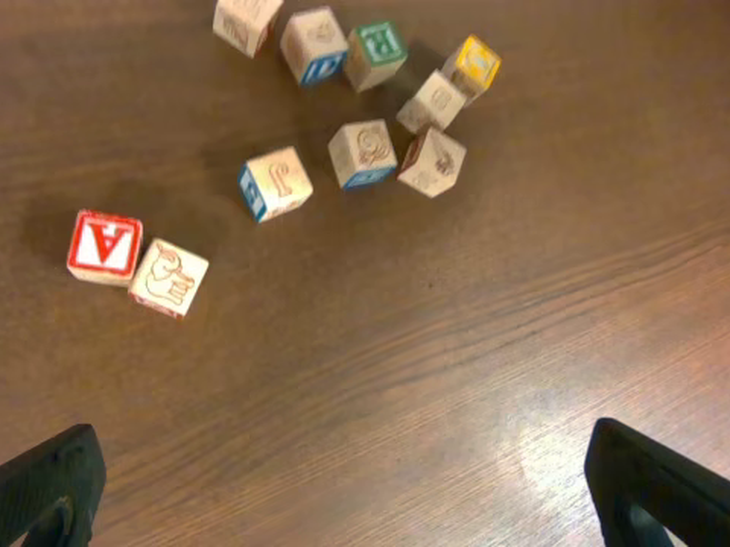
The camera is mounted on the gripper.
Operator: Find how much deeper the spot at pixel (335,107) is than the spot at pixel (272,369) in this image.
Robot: Something like 0.053m.
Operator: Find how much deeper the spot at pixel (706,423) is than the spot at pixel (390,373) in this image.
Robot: Something like 0.106m.
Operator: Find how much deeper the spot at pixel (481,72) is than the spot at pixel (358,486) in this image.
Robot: Something like 0.064m.
